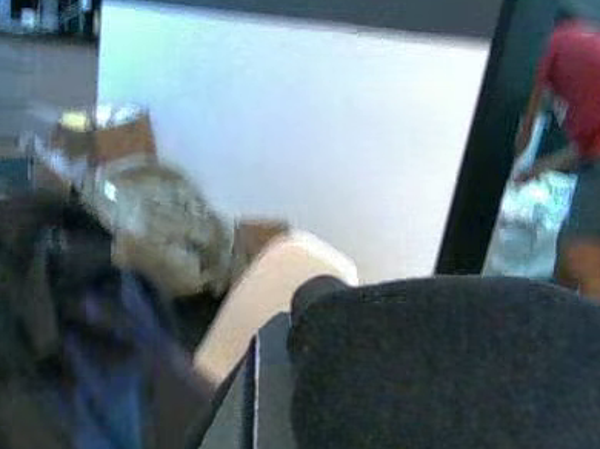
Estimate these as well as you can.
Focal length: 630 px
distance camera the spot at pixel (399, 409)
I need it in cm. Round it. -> That's 7 cm.
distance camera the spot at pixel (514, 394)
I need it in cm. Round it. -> That's 7 cm.
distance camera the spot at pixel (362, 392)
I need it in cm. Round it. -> That's 7 cm.
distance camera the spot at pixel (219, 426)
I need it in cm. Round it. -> That's 8 cm.
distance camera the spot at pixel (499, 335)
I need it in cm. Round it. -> That's 8 cm.
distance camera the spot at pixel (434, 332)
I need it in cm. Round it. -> That's 8 cm.
